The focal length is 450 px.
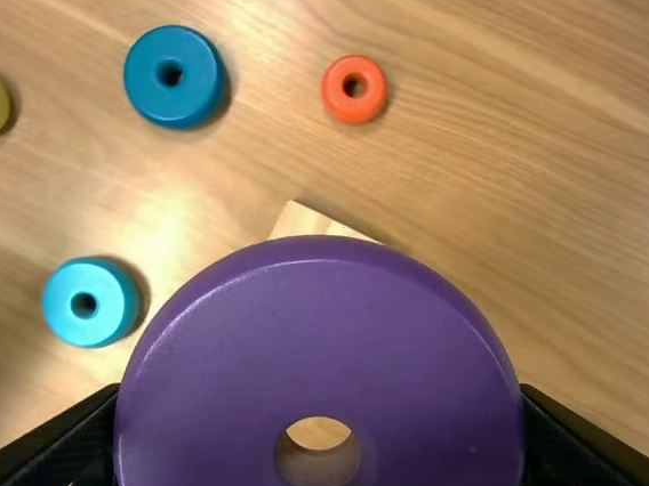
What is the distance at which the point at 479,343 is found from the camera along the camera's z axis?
74mm

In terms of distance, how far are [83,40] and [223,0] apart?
0.101 metres

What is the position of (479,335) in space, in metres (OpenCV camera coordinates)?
(0.026, 0.016, 0.074)

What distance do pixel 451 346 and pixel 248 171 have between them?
25.6 cm

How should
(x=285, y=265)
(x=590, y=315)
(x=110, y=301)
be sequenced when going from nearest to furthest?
(x=285, y=265) → (x=110, y=301) → (x=590, y=315)

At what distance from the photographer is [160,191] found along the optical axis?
309 mm

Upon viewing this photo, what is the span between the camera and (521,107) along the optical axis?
0.309m

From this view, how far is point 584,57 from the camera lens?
309 millimetres

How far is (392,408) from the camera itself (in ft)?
0.244

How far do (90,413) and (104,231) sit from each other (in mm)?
266

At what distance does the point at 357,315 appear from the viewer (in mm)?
73

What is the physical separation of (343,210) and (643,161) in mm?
214

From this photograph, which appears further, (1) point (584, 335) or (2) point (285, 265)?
(1) point (584, 335)

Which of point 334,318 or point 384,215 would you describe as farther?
point 384,215

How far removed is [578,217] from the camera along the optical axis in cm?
31.2

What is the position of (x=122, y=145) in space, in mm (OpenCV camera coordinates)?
(-141, -68, 308)

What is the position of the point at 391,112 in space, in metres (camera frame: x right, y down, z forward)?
(0.046, -0.091, 0.309)

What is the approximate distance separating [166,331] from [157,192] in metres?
0.258

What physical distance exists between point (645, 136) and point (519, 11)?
0.407 feet

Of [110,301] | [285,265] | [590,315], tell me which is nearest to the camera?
[285,265]

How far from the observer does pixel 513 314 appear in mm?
314

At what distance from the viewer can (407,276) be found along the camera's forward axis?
0.073 metres

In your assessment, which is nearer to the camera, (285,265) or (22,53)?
(285,265)
